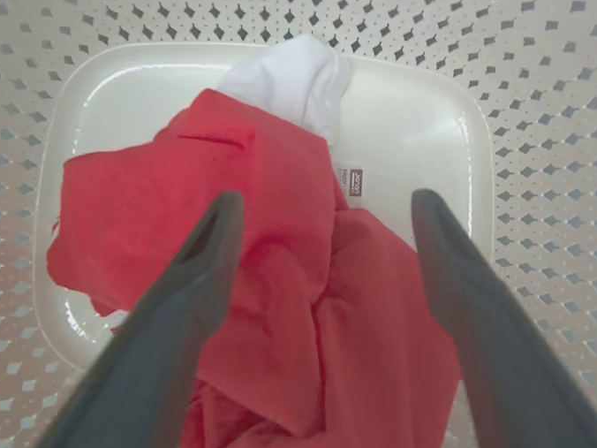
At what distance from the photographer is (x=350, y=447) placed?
0.144 meters

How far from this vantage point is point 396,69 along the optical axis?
23.5 cm

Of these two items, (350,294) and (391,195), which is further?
(391,195)

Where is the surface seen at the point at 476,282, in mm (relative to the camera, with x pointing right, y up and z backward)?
(31, -10, -75)

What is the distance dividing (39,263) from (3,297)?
0.087 feet

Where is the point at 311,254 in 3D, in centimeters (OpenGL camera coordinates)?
(0.5, -1.1, -16.7)

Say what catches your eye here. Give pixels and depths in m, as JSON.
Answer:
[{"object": "cream basket", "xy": [569, 91], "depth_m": 0.178}, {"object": "red clothes", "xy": [295, 296], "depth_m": 0.157}]

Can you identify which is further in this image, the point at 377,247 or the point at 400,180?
the point at 400,180

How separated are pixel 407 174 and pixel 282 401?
0.151 meters

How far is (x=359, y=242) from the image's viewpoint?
0.182 metres

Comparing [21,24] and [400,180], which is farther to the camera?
[400,180]

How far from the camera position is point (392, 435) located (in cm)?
15.0

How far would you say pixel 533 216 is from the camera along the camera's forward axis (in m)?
0.212

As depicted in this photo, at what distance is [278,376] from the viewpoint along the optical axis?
0.482 ft

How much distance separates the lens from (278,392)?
0.145 meters

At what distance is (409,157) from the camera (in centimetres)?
24.8

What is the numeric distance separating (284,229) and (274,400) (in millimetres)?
57

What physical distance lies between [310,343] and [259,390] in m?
0.022
